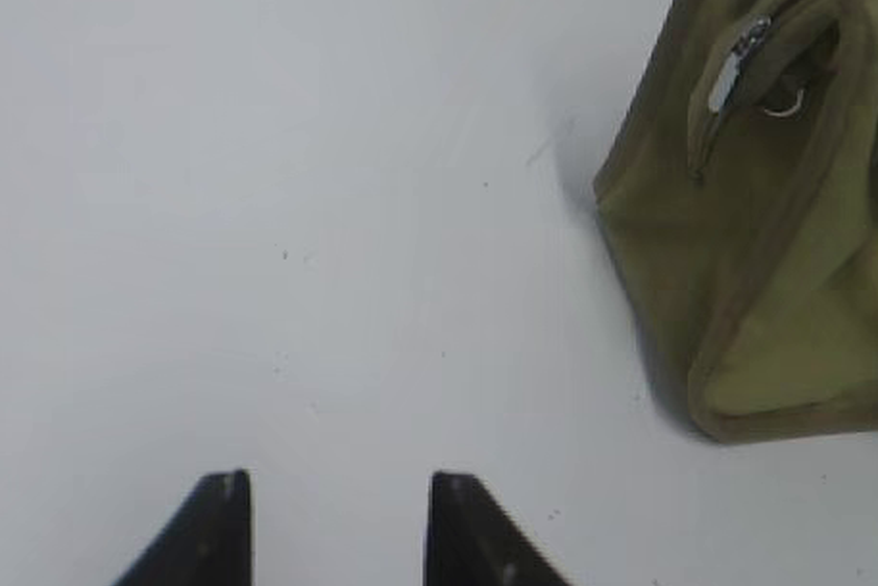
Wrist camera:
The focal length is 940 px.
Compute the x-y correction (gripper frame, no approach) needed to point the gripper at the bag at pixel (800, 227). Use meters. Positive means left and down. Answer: -0.171, 0.031
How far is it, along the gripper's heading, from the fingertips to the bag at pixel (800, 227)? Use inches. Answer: 9.1
